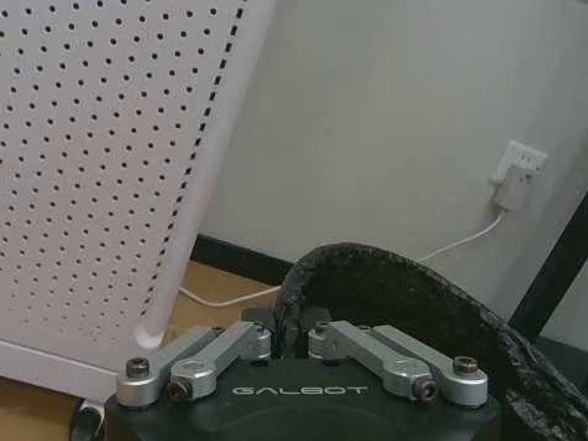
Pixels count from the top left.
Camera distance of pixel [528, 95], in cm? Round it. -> Around 92 cm.
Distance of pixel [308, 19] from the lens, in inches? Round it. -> Around 33 in.
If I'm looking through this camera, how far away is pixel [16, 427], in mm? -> Around 501 mm.
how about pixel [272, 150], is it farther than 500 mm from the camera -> Yes.
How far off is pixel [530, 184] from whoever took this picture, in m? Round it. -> Around 0.94 m.
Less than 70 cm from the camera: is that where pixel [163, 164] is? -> Yes.
